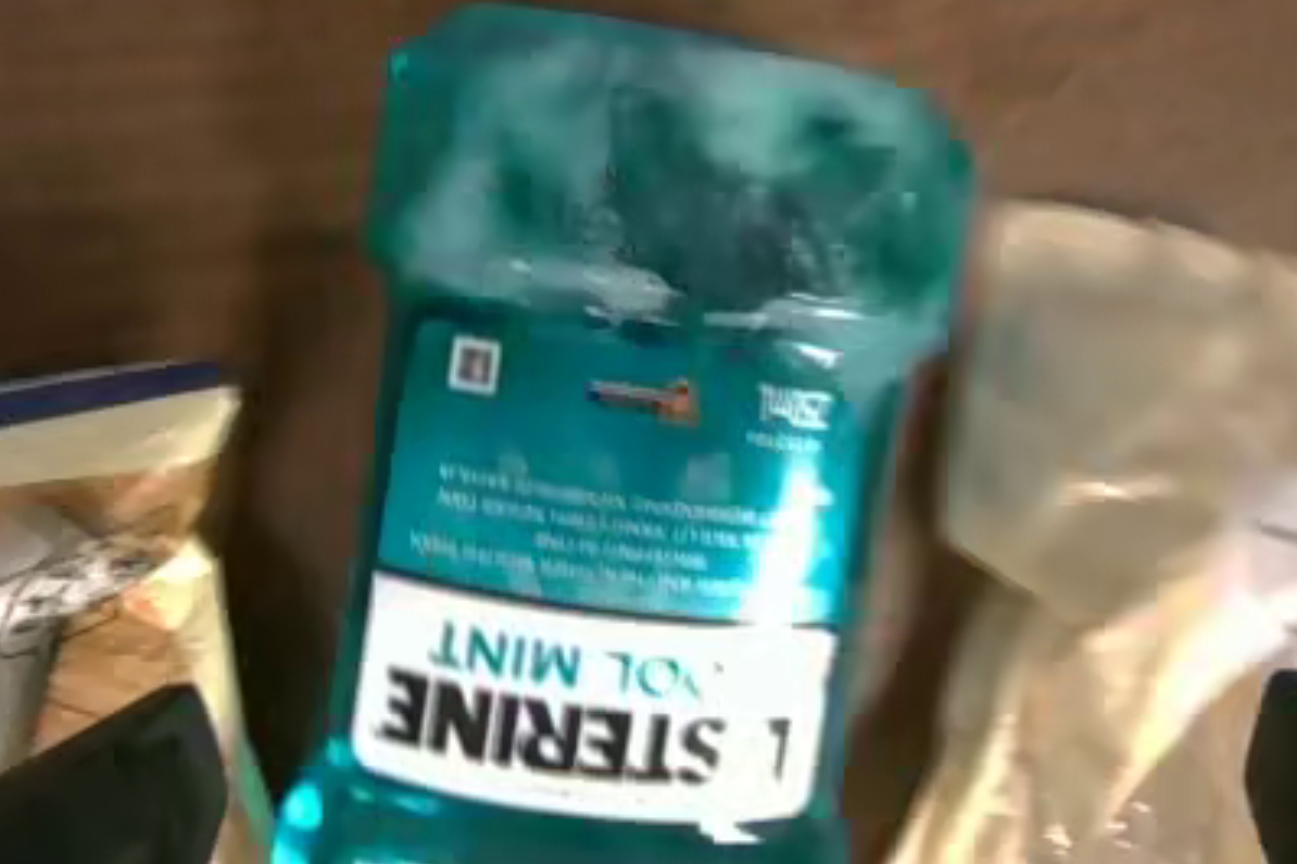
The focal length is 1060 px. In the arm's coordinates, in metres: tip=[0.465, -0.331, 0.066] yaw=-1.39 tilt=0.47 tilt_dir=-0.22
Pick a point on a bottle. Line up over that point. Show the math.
Bottle: pixel (627, 493)
Spot straight below the gripper: (685, 643)
Offset right in the picture ~ -0.007 m
Offset up in the picture ~ 0.018 m
Picture right, in the arm's axes = (cos(yaw), sin(yaw)) = (cos(-1.39), sin(-1.39)) = (0.180, -0.984)
Picture up, in the arm's axes = (-sin(yaw), cos(yaw)) = (0.984, 0.180)
Move = offset right * picture right + offset up * picture up = -0.007 * (0.180, -0.984) + 0.018 * (0.984, 0.180) = (0.016, 0.010) m
Target = tip + move = (0.465, -0.331) + (0.016, 0.010) = (0.481, -0.321) m
Distance to move = sqrt(0.016**2 + 0.010**2) = 0.019 m
Lined up already (within 0.02 m)? 0.019 < 0.02, so yes
